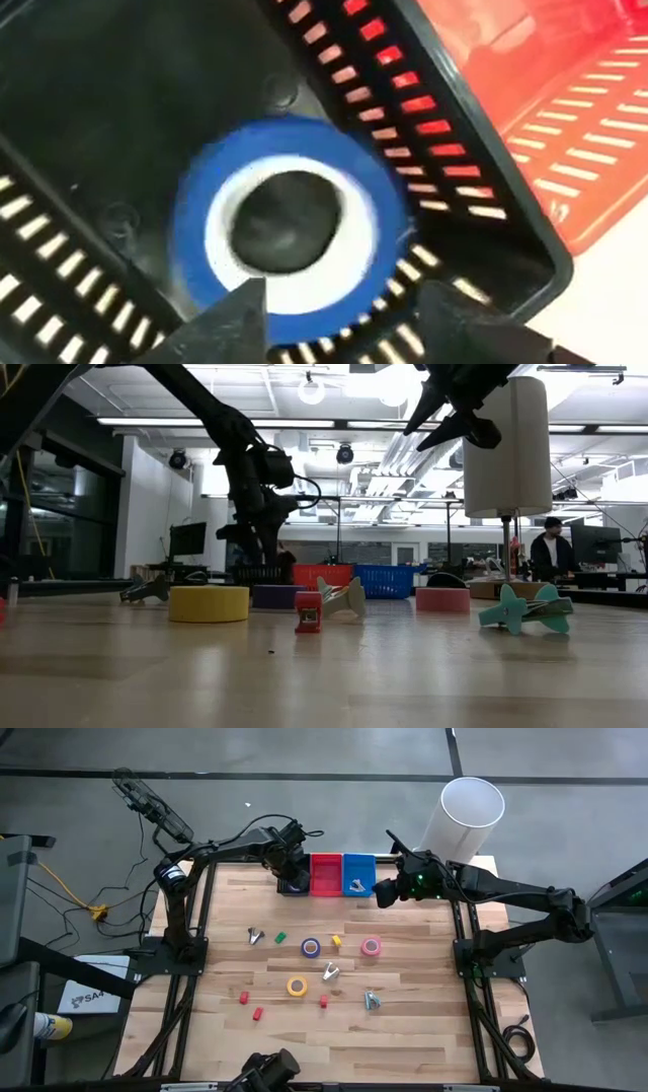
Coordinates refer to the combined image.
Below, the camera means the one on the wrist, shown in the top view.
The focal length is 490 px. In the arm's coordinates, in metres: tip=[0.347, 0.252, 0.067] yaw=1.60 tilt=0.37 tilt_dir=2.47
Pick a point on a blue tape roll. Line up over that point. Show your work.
Blue tape roll: at (286, 230)
Spot straight below the gripper: (310, 285)
Gap right in the picture ≈ -0.006 m
Gap up in the picture ≈ 0.015 m
Picture right, in the arm's axes = (cos(yaw), sin(yaw)) = (cos(1.60), sin(1.60)) = (-0.029, 1.000)
Picture up, in the arm's axes = (-sin(yaw), cos(yaw)) = (-1.000, -0.029)
Move = gap right × picture right + gap up × picture up = -0.006 × (-0.029, 1.000) + 0.015 × (-1.000, -0.029) = (-0.015, -0.006) m
Goal = tip + move = (0.347, 0.252) + (-0.015, -0.006) = (0.332, 0.246) m
Length of the move = √((-0.015)² + (-0.006)²) = 0.016 m
Already lined up (within 0.02 m)? 0.016 < 0.02, so yes
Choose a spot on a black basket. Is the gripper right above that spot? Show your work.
Black basket: at (44, 132)
Spot straight below the gripper: (310, 285)
Gap right in the picture ≈ -0.074 m
Gap up in the picture ≈ 0.044 m
Picture right, in the arm's axes = (cos(yaw), sin(yaw)) = (cos(1.60), sin(1.60)) = (-0.029, 1.000)
Picture up, in the arm's axes = (-sin(yaw), cos(yaw)) = (-1.000, -0.029)
Move = gap right × picture right + gap up × picture up = -0.074 × (-0.029, 1.000) + 0.044 × (-1.000, -0.029) = (-0.042, -0.075) m
Goal = tip + move = (0.347, 0.252) + (-0.042, -0.075) = (0.305, 0.177) m
Length of the move = √((-0.042)² + (-0.075)²) = 0.086 m
Lined up (within 0.02 m)? 0.086 ≥ 0.02, so no
